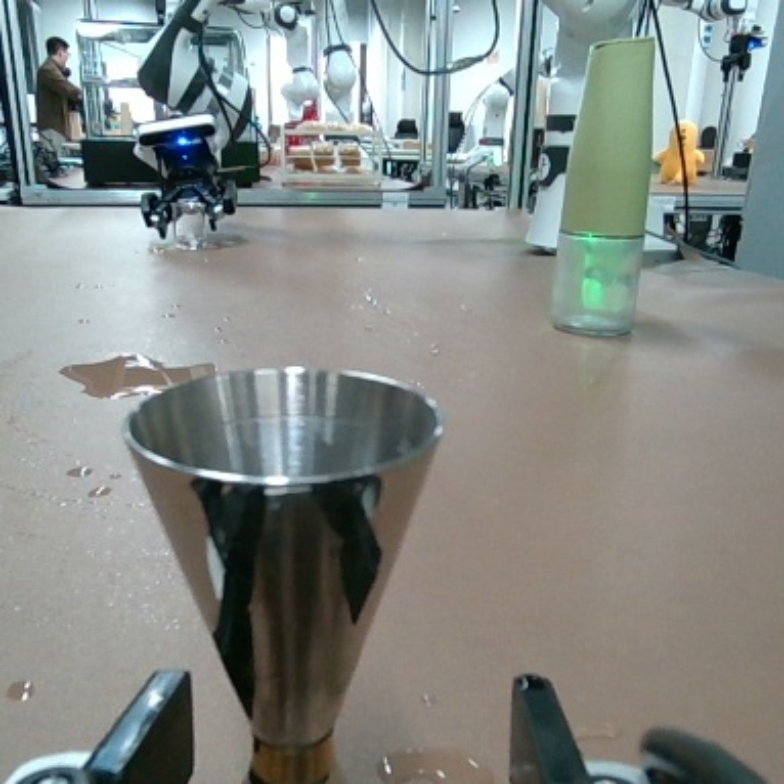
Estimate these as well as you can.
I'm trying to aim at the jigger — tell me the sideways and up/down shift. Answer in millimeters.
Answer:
left by 1 mm, up by 57 mm
